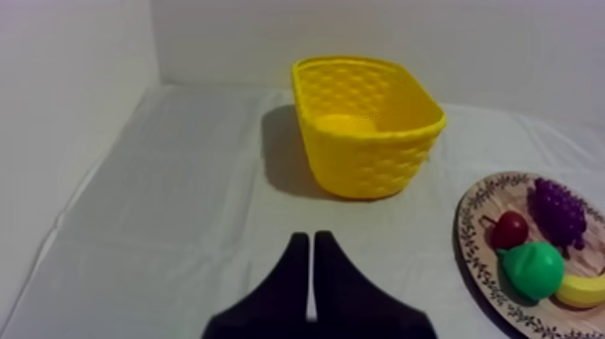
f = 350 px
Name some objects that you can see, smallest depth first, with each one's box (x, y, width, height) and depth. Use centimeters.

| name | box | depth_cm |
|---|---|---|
| yellow toy banana | [555, 274, 50, 34] | 30.4 |
| green toy fruit | [498, 243, 66, 58] | 30.4 |
| red toy cherry | [491, 211, 37, 39] | 37.1 |
| purple toy grapes | [535, 179, 52, 71] | 38.6 |
| patterned plate | [455, 172, 150, 167] | 46.6 |
| yellow plastic basket | [293, 57, 153, 141] | 59.0 |

